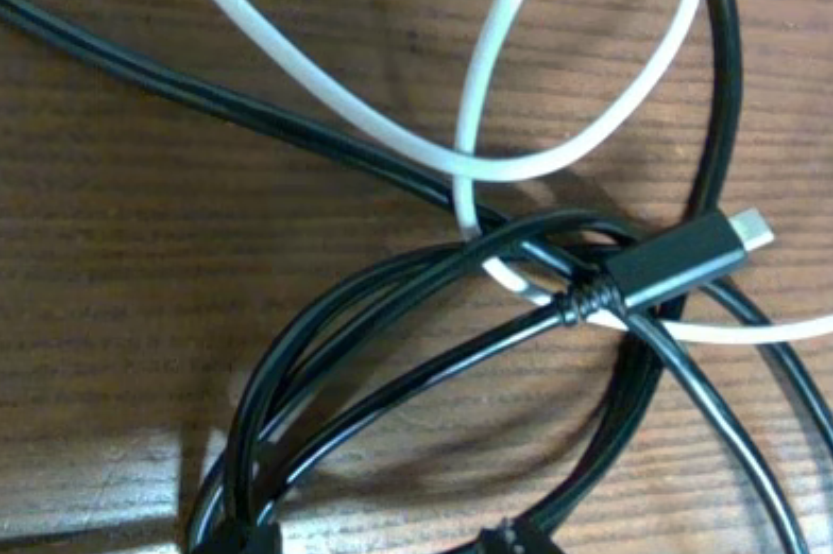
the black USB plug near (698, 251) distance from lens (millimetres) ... 123
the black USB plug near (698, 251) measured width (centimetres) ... 1.2
